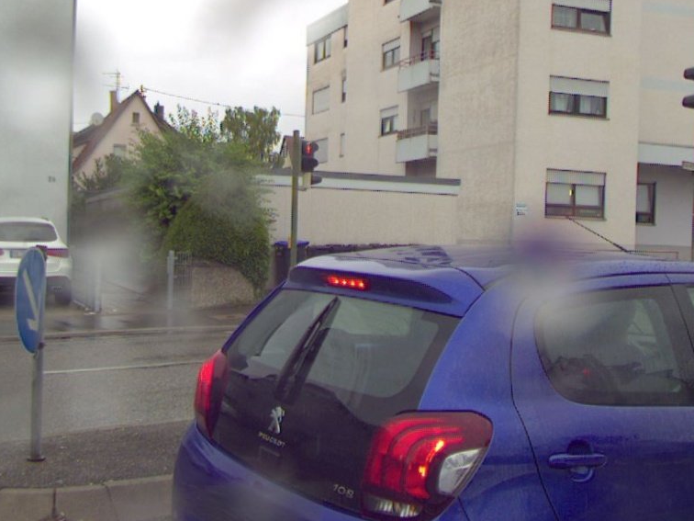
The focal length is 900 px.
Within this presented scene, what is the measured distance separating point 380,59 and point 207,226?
79.5ft

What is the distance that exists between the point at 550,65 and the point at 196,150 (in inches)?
645

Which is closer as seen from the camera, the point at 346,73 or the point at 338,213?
the point at 338,213

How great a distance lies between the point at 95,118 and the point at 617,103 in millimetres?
47422

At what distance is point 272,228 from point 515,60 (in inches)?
546

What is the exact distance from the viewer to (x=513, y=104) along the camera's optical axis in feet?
99.9

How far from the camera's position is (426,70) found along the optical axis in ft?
114

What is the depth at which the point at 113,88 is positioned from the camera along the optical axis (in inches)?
2659

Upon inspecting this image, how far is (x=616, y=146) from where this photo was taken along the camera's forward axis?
32178mm

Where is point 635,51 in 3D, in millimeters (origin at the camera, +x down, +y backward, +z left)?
(-7509, -34741, -10722)

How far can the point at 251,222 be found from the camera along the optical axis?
1720cm

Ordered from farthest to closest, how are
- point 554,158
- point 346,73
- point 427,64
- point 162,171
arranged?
point 346,73
point 427,64
point 554,158
point 162,171

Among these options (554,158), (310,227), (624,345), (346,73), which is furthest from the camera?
(346,73)

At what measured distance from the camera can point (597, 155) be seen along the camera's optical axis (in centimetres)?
3190

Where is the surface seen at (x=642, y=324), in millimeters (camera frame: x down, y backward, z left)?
(217, -3301, -1032)

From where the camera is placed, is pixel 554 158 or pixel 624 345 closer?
pixel 624 345

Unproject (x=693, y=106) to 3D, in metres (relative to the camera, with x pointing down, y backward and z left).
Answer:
(-1.44, -9.08, -3.34)

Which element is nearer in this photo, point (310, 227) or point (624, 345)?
point (624, 345)

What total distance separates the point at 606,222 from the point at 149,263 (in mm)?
19275

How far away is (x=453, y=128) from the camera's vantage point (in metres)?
33.7

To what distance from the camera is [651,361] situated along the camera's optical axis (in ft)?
10.5

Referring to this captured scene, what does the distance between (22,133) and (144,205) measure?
14.3 ft

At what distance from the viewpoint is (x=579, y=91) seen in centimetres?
3201
